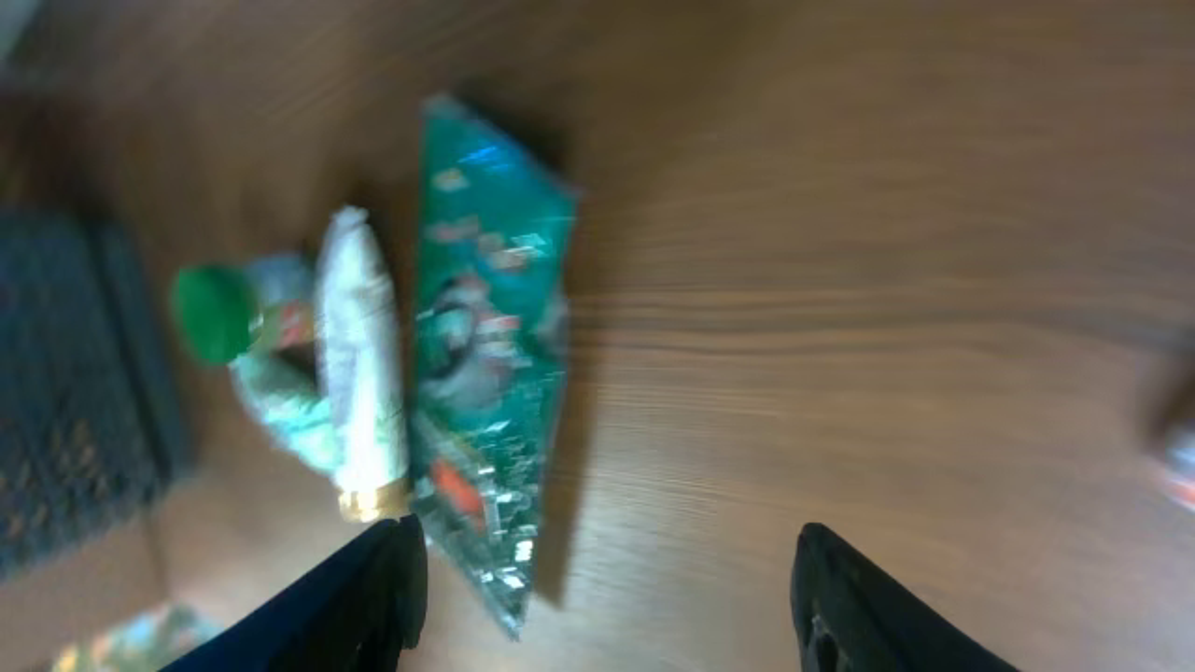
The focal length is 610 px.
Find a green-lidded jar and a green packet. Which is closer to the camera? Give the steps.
Green-lidded jar: at (243, 310), depth ≈ 39.7 cm
Green packet: at (499, 208), depth ≈ 26.7 cm
Compare the depths: 26.7 < 39.7
Closer to the camera: green packet
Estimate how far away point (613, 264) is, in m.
0.297
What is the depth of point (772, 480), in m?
0.271
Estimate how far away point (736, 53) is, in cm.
24.0
